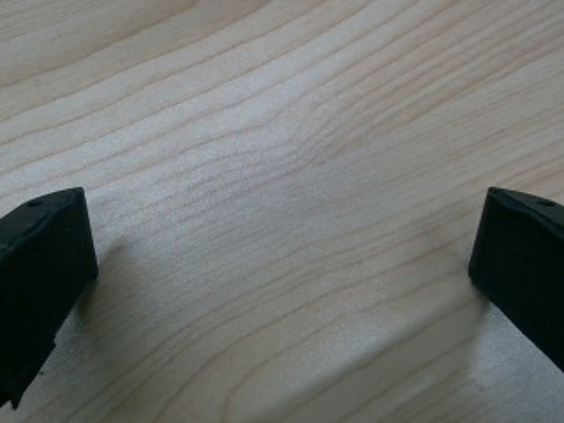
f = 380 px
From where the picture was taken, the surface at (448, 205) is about 11.2 centimetres away.
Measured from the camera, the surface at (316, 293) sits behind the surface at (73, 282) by 2.4 centimetres.
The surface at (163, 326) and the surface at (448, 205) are 8.5 centimetres apart.
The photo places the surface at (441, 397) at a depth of 9.3 centimetres.
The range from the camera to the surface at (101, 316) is 9.2 centimetres.
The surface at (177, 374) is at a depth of 8.9 centimetres.
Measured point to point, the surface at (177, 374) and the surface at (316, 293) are 3.9 centimetres apart.
